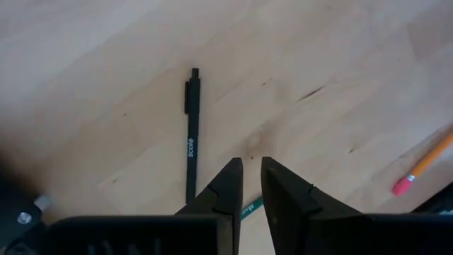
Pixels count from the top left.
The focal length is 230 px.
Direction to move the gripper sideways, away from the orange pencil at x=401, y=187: left.
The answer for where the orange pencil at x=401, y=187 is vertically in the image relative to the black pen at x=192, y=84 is down.
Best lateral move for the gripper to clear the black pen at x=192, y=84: right.
